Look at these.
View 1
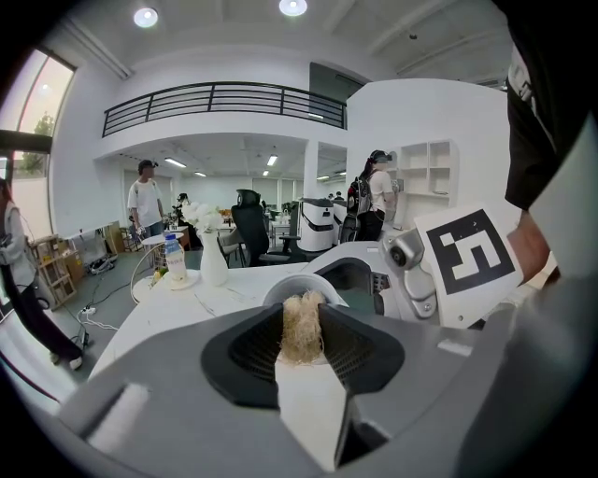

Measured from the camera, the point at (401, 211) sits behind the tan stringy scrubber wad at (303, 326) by 162 cm.
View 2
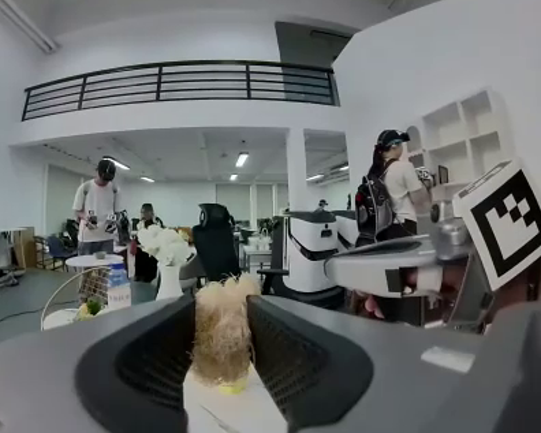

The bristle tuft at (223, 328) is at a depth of 10 cm.
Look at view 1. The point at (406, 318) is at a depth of 9 cm.
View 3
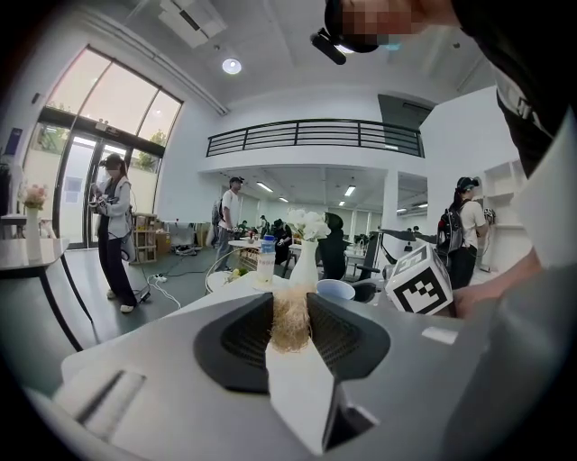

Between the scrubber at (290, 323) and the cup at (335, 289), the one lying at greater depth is the cup.
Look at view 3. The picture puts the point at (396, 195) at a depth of 229 cm.
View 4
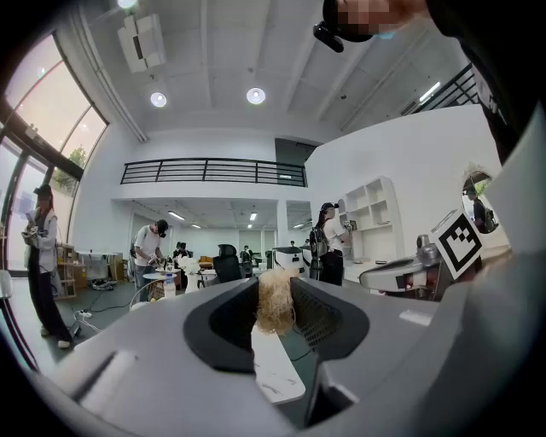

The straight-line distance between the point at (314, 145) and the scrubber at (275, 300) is 555 cm.
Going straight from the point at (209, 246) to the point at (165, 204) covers 297 cm.
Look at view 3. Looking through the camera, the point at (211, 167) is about 364 cm away.
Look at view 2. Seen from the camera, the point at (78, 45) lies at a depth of 211 cm.
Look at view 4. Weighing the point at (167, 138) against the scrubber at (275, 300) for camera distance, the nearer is the scrubber at (275, 300).
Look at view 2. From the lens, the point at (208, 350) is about 10 cm away.
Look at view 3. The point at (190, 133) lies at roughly 309 cm from the camera.
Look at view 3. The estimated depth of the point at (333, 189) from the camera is 464 cm.
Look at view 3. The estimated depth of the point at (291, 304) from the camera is 10 cm.
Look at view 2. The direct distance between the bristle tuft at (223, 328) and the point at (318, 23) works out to 528 cm.
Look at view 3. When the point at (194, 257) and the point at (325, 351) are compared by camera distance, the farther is the point at (194, 257).
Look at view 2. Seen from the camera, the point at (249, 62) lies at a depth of 298 cm.
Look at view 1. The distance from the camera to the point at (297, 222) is 234 cm.
